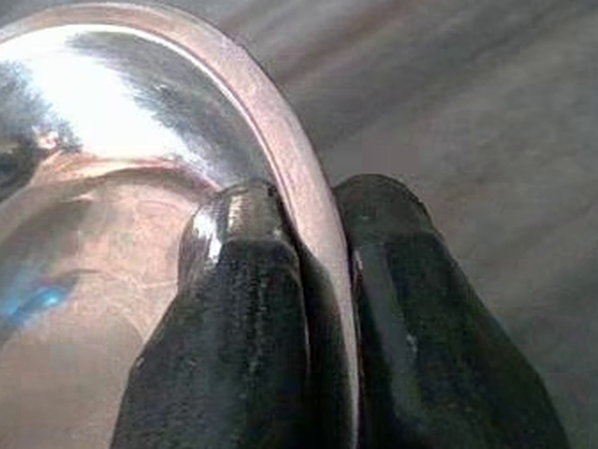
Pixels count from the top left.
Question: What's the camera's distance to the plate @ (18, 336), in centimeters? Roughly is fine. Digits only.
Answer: 15

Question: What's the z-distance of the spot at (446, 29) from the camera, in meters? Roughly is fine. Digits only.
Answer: 0.15

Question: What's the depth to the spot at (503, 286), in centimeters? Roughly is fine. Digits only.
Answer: 11

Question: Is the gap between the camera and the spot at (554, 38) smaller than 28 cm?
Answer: Yes

